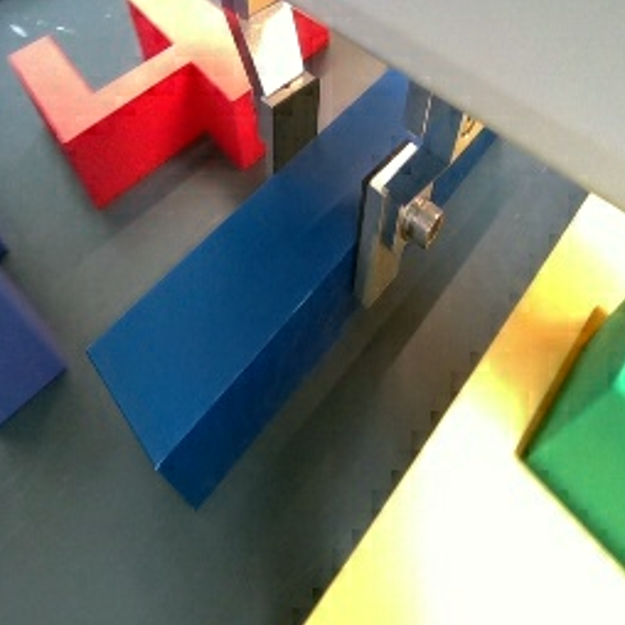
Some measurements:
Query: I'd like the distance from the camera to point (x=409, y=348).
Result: 15.0cm
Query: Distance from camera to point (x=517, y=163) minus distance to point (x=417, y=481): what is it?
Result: 11.6cm
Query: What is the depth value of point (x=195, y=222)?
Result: 17.8cm
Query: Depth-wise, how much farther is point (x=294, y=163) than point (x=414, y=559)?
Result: 8.4cm
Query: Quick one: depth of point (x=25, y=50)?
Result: 18.5cm
